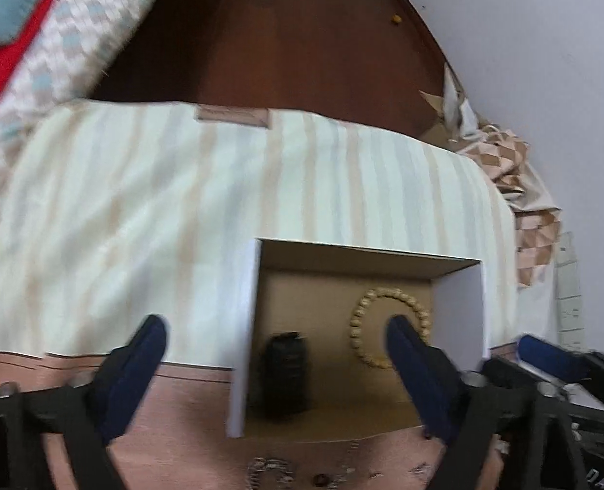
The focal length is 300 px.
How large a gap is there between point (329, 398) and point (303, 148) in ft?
0.744

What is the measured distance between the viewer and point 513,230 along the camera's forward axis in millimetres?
303

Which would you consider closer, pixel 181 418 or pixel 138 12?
pixel 181 418

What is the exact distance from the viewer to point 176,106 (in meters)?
0.268

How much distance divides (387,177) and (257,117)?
0.477 feet

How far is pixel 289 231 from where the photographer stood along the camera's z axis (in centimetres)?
25.5

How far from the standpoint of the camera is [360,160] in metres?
0.291

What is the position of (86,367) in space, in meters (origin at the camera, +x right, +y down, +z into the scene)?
(-0.170, 0.102, 0.178)

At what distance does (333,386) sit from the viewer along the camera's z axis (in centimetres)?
22.6

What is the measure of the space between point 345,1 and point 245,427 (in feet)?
5.672

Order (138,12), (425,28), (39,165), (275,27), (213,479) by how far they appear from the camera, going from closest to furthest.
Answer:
(213,479) < (39,165) < (138,12) < (275,27) < (425,28)

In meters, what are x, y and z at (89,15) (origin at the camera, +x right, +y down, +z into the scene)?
(-0.334, -0.374, 0.277)

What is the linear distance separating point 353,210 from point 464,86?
1.126m

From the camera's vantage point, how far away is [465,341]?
8.29 inches

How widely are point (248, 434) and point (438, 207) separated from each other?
27.4 centimetres

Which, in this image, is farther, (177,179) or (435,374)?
(177,179)

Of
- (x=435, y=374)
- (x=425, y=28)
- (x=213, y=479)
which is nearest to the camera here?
(x=435, y=374)

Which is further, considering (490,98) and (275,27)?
(275,27)

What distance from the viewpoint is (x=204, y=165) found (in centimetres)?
25.0

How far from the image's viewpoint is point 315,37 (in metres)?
1.004

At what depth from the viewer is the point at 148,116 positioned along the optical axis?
10.18 inches

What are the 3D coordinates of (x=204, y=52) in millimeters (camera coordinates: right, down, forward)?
(-339, -699, 870)

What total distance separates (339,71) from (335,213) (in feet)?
3.044
